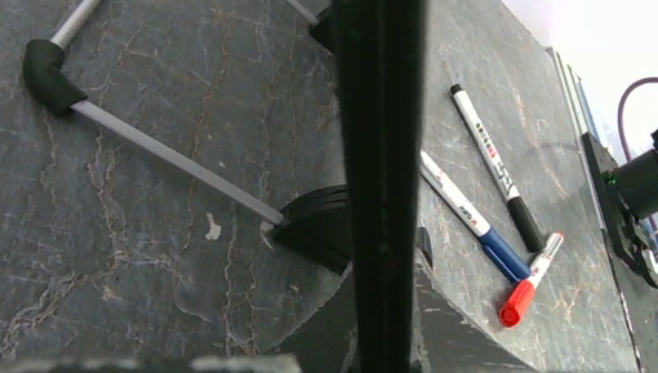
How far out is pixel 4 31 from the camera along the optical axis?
0.194 m

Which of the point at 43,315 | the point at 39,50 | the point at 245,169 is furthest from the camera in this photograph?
the point at 245,169

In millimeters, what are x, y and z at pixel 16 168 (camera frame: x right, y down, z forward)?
(-89, -5, 173)

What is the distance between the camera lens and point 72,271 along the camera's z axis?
16.7 cm

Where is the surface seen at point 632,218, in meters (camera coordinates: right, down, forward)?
(0.326, 0.035, 0.563)

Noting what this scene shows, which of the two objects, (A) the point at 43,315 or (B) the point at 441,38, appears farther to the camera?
(B) the point at 441,38

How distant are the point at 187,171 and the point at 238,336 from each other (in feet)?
0.210

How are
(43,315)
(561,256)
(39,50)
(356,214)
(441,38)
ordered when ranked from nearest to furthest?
(356,214)
(43,315)
(39,50)
(561,256)
(441,38)

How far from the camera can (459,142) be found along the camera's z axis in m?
0.394

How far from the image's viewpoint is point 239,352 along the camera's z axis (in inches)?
7.41

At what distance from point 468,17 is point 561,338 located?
363 millimetres

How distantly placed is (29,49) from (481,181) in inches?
11.17

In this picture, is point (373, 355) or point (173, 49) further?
point (173, 49)

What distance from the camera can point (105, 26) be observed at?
8.83 inches

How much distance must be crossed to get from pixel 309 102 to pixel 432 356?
22.4 centimetres

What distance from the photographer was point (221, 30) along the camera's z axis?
273 mm

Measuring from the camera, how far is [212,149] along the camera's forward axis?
0.228 m

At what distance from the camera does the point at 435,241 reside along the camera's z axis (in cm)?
30.4

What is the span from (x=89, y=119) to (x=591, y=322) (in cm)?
35.6

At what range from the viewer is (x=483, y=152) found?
40.4 centimetres

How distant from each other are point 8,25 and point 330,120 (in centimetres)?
14.7

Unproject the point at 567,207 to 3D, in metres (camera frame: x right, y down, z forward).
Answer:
(0.216, 0.019, 0.485)

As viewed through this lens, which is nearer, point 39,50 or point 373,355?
point 373,355
